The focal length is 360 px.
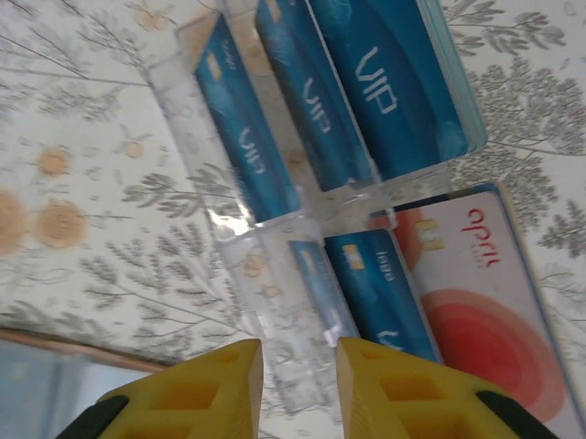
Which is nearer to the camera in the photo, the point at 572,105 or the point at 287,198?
the point at 287,198

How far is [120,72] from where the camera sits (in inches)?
8.26

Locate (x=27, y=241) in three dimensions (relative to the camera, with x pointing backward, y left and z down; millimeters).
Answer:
(-215, 163, 14)

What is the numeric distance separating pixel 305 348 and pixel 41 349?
158 mm

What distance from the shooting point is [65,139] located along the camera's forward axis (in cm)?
21.2

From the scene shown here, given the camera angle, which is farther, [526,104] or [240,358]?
[526,104]

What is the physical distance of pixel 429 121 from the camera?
0.307 feet

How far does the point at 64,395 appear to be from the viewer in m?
0.21

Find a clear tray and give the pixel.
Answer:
[275, 358]

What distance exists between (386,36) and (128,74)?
0.565 feet

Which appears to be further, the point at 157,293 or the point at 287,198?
the point at 157,293

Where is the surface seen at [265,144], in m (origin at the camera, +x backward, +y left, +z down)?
(-0.152, 0.013, -0.032)

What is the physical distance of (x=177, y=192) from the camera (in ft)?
0.70

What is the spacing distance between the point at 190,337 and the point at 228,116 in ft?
0.45

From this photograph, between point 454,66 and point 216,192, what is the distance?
6.14 inches

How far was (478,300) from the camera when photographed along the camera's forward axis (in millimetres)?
117

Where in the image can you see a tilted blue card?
(316, 274)

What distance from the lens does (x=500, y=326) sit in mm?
114

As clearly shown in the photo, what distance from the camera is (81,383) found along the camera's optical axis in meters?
0.21
